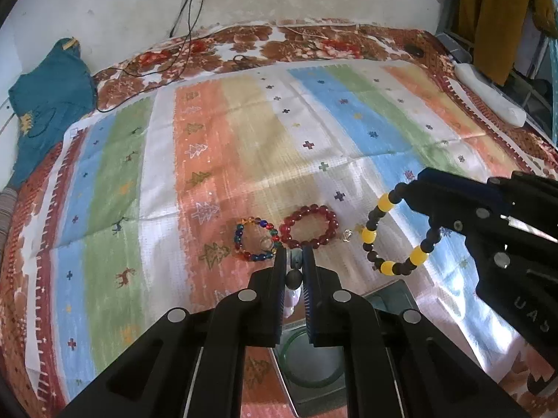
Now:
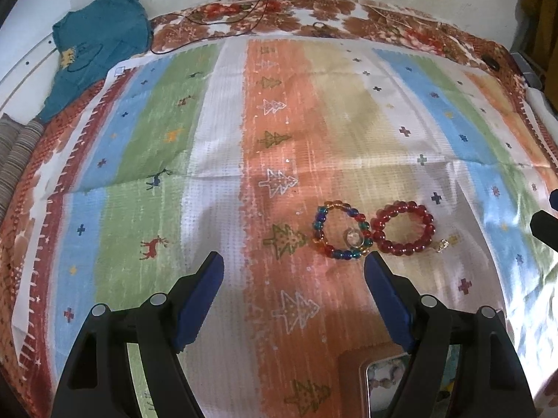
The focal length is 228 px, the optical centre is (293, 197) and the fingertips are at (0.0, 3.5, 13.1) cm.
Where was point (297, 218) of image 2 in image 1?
[221, 236]
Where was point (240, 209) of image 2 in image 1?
[180, 237]
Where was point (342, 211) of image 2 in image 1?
[256, 224]
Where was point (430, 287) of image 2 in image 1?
[341, 272]
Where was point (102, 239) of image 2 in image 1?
[86, 279]
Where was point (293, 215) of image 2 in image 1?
[218, 234]
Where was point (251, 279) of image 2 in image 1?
[193, 286]
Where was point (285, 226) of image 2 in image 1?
[213, 244]
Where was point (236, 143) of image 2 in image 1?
[171, 187]
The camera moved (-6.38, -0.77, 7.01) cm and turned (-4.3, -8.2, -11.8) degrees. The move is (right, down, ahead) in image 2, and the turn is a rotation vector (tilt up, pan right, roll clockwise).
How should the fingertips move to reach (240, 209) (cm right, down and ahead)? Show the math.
Match in image 1: (180, 237)
Lens distortion: too large to triangulate
Depth ≈ 22.8 cm
Right of the camera ≈ -5.5 cm
Down from the camera ≈ 1.2 cm
Offset = (right, down, depth) − fingertips = (-5.5, 1.2, 22.8) − (0.0, 3.5, 13.1) = (-5.5, -2.3, 9.7) cm
Between the fingers? no
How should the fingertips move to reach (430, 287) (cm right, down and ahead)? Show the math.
Match in image 1: (341, 272)
Lens distortion: too large to triangulate
Depth ≈ 19.2 cm
Right of the camera ≈ 14.2 cm
Down from the camera ≈ 9.4 cm
Offset = (right, down, depth) − fingertips = (14.2, 9.4, 19.2) − (0.0, 3.5, 13.1) = (14.2, 5.9, 6.1) cm
Between the fingers? no
